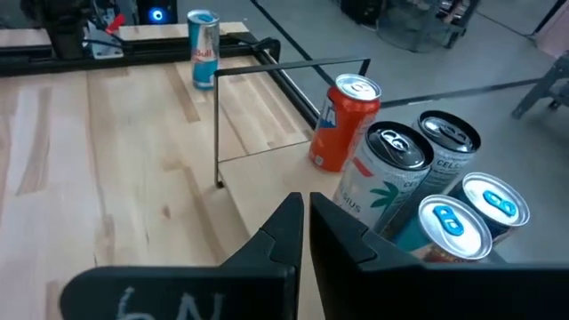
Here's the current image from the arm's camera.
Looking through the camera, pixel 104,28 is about 22.3 inches away.
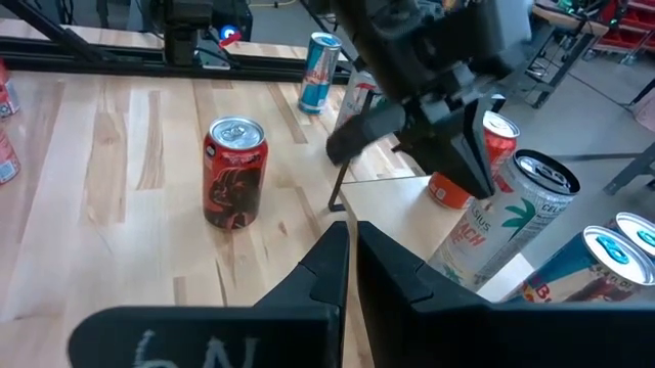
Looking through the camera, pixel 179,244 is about 14.2 inches away.
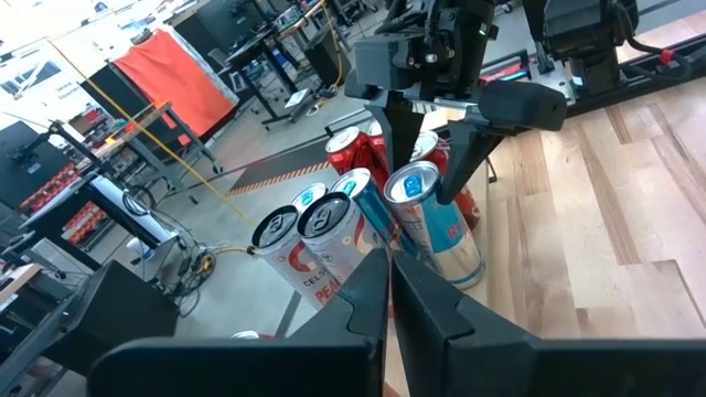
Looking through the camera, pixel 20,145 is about 96.2 inches away.
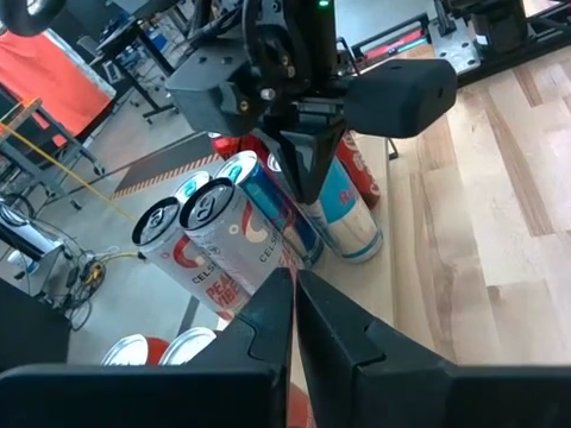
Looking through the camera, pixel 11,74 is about 166.9 inches away.
